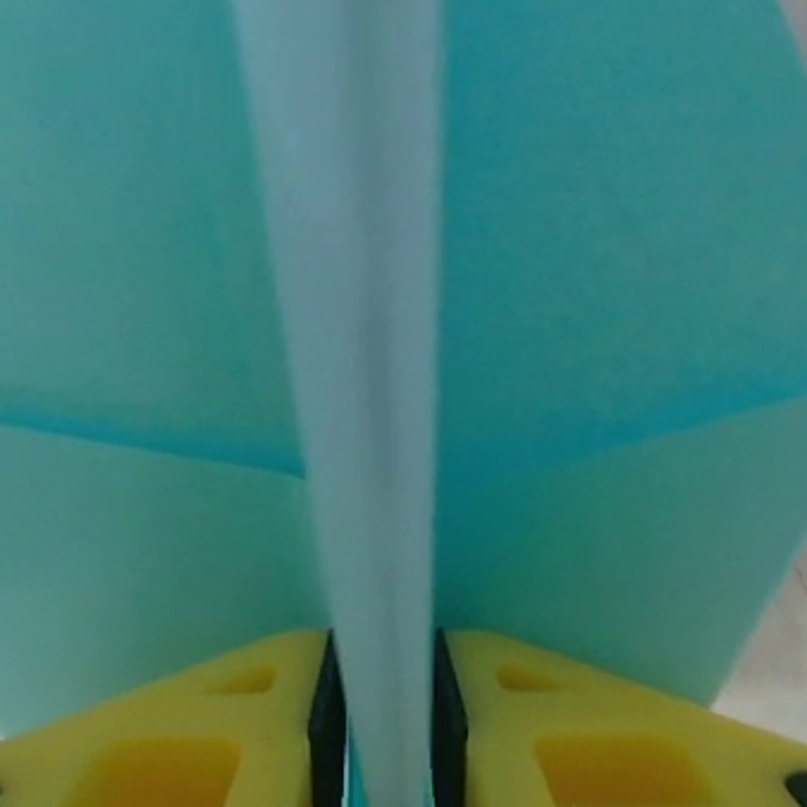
Estimate the distance between the fingertips and the turquoise paper plane at (1, 177). (Unit: millimeters) Answer in JSON. Answer: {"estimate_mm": 61}
